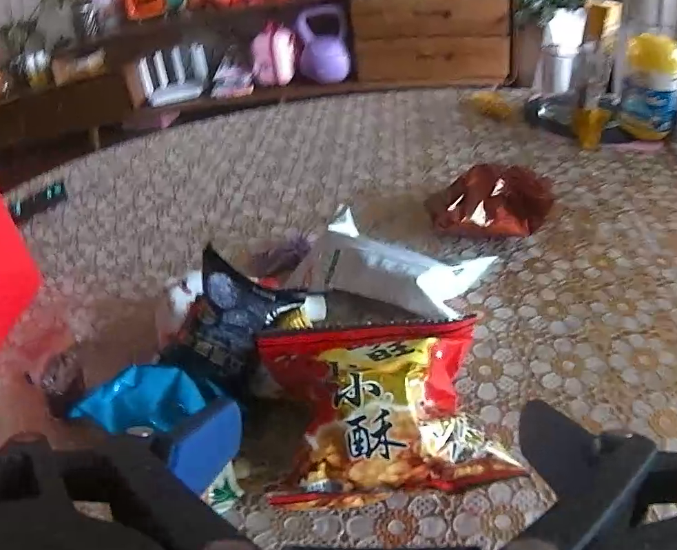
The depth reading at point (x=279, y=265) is 36.9 centimeters.
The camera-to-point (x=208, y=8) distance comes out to 159.2 centimeters.
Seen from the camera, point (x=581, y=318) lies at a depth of 29.7 centimeters.
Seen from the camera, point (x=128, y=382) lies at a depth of 23.9 centimeters.
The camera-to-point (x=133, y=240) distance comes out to 43.9 centimeters.
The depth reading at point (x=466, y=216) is 34.5 centimeters.
